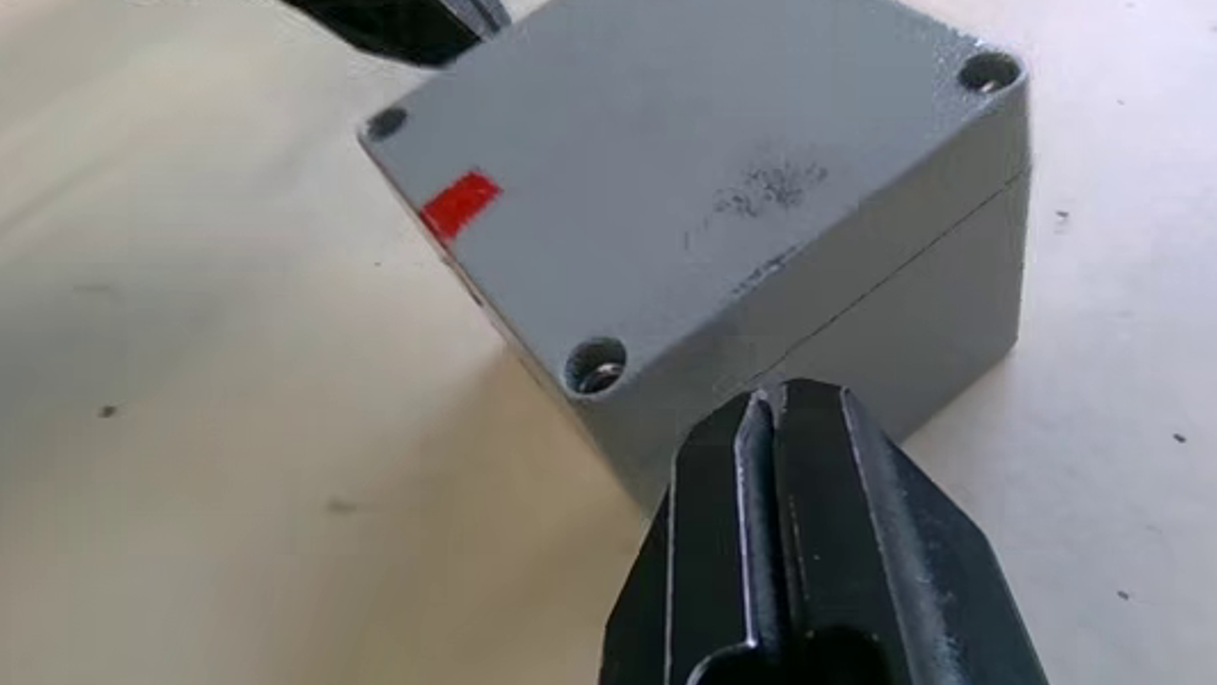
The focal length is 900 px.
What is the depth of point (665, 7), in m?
0.132
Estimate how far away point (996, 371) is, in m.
0.148
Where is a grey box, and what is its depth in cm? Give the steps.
Location: (729, 172)
Edges: (525, 361), (967, 37)
Size in pixels = √((967 − 525)² + (361 − 37)²) = 548 px
Physical size ≈ 6.9 cm
Distance from the camera = focal length × physical size ÷ size in pixels = 900 × 6.9 ÷ 548 = 11.3 cm
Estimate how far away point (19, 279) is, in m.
0.227
